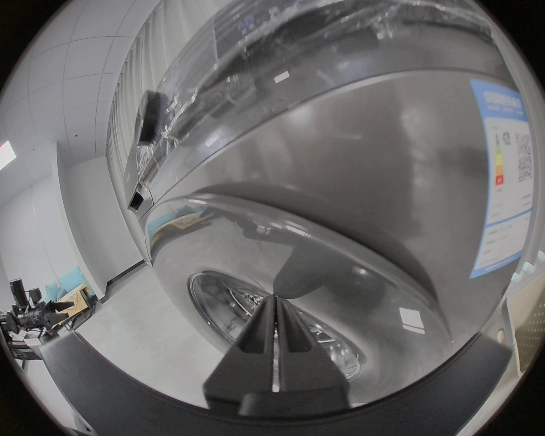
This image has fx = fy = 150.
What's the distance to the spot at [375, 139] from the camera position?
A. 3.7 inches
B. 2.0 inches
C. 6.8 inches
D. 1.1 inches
B
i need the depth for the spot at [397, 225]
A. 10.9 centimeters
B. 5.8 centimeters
B
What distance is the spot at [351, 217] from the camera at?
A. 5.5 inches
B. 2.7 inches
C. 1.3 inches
B
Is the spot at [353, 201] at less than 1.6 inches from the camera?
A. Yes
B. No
B
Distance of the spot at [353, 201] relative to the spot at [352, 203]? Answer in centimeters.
0.1 centimeters
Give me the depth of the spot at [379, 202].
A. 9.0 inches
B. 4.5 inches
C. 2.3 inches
C
